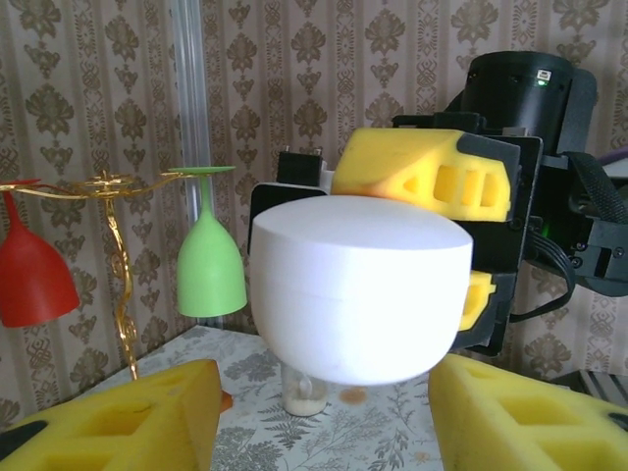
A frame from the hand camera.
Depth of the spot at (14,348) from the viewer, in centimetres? The camera is 51.6 cm from the spot at (14,348).
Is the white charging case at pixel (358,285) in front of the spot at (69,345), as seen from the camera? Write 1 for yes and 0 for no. 1
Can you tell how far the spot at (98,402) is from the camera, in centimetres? I'd say 6.7 cm.
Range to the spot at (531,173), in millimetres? Approximately 139 mm.
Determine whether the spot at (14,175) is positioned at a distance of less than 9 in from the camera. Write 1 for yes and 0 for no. 0
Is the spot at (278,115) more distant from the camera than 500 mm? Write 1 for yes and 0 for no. 1
